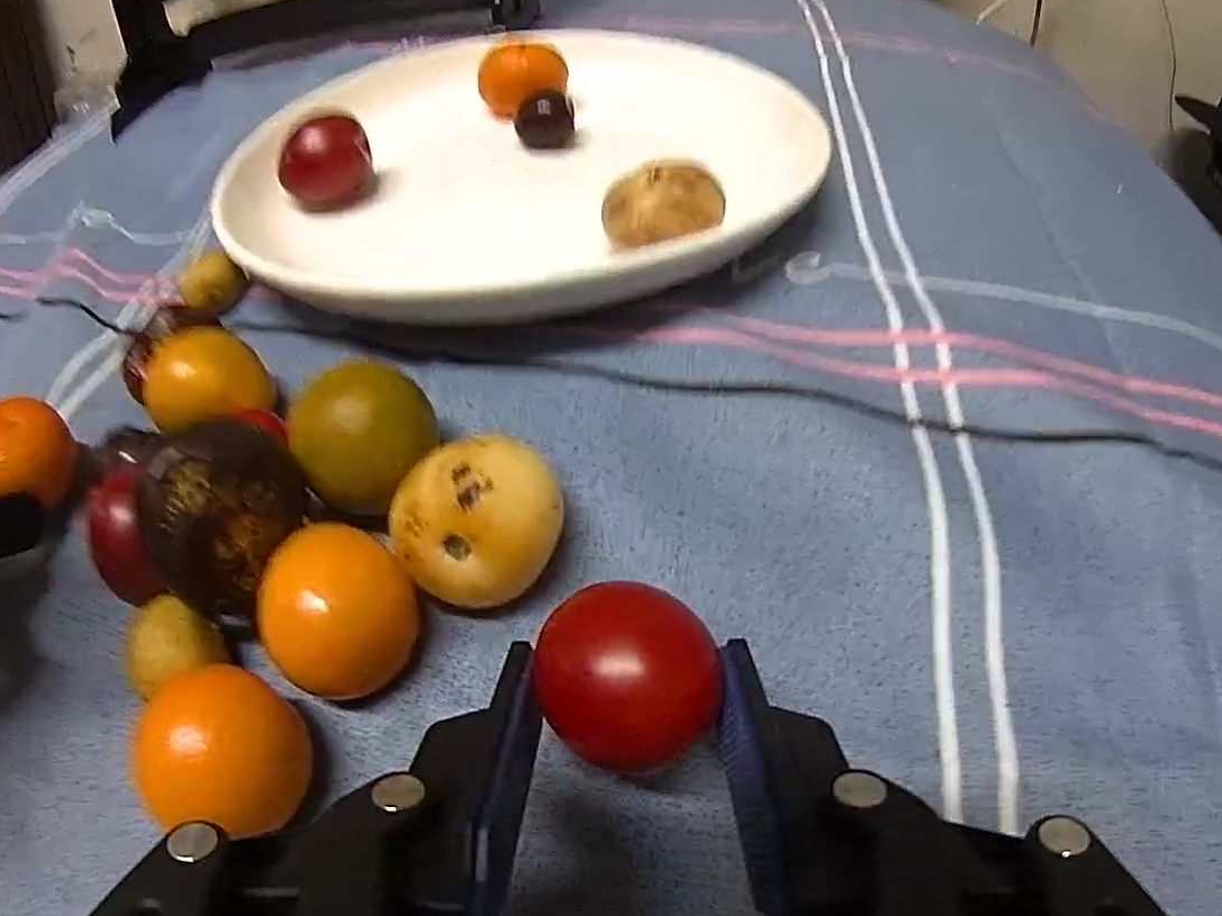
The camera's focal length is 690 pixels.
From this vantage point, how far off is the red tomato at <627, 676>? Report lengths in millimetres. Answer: About 103 millimetres.
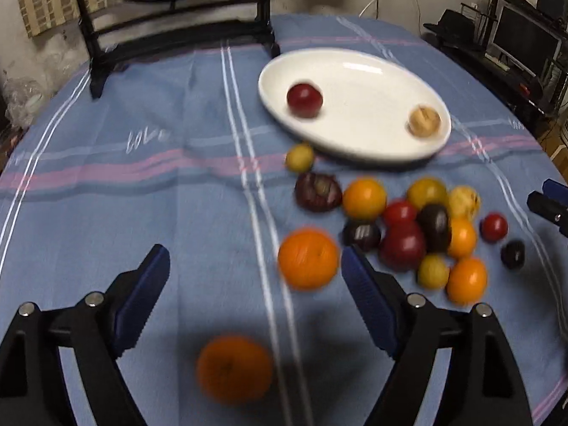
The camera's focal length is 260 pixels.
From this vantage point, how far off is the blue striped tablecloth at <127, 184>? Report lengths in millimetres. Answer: About 245 millimetres.
